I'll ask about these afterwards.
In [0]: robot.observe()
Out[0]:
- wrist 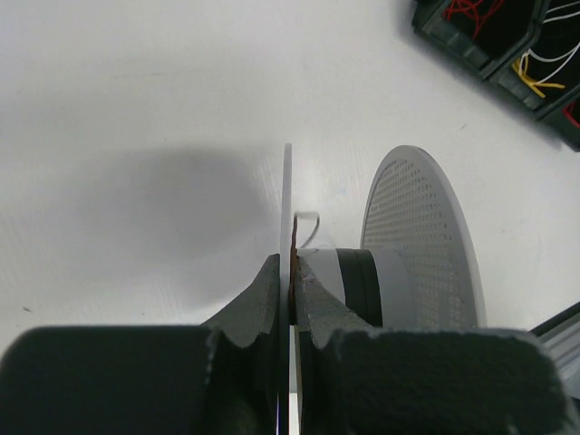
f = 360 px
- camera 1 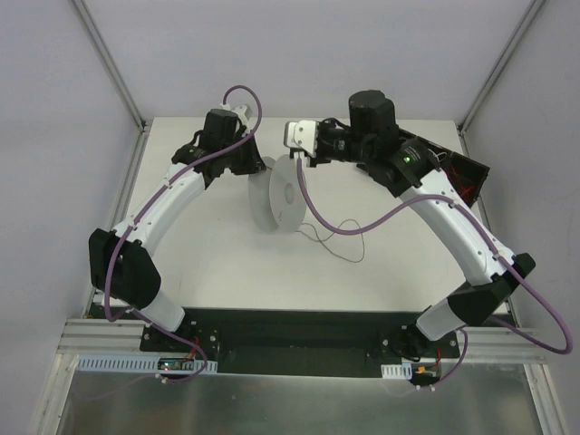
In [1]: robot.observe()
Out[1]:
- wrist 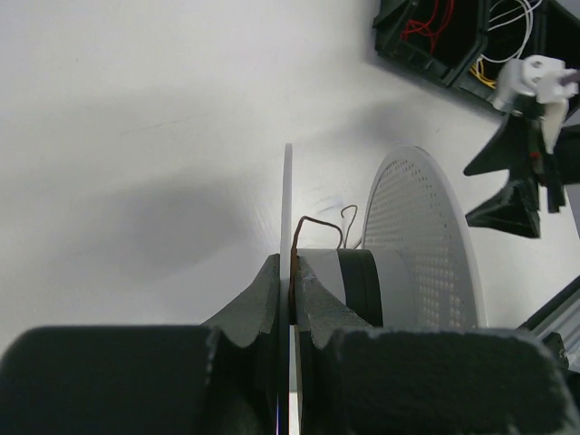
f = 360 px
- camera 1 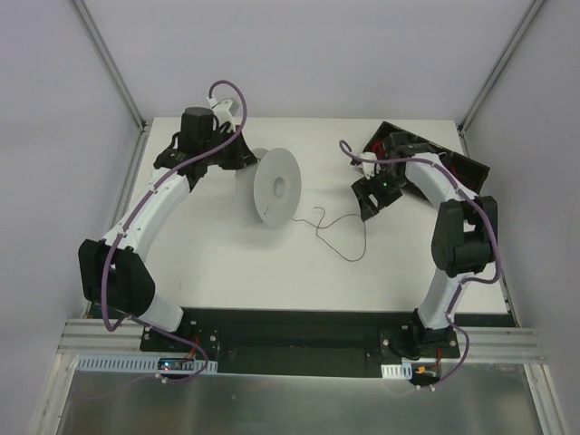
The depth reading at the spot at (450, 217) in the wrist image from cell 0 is 136 mm.
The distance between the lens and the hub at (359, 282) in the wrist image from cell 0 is 174 mm.
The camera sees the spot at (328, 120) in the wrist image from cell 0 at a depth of 386 mm.
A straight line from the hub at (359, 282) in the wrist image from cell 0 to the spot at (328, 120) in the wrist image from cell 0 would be 254 mm long.
